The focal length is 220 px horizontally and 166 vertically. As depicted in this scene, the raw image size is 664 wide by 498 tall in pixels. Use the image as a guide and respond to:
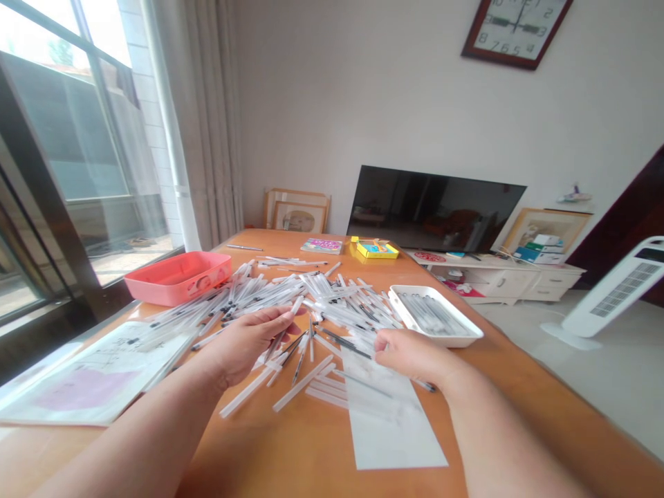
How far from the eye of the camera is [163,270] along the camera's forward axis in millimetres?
561

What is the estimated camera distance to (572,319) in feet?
5.722

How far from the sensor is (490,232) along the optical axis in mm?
2754

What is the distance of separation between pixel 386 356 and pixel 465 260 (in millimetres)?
1912

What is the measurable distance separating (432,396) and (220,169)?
130.9 centimetres

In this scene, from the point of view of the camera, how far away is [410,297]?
1.746 ft

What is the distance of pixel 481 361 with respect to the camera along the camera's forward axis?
39.2 centimetres

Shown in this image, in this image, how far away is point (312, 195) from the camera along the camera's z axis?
177.7cm

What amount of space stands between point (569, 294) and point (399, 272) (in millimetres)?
2896

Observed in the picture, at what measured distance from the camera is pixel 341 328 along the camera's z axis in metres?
0.444

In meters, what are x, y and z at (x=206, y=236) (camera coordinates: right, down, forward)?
(-0.652, -0.083, 1.154)

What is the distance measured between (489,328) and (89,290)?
1287 mm

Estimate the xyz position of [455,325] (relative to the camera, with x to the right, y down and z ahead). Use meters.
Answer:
(0.245, 0.201, 0.428)

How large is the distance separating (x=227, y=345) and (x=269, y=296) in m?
0.274

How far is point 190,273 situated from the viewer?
634mm

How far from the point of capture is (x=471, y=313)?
0.565 meters

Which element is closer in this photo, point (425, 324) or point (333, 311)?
point (425, 324)

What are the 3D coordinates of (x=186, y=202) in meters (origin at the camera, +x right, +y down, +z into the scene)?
(-0.694, -0.294, 1.070)

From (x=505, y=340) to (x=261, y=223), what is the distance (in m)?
1.805
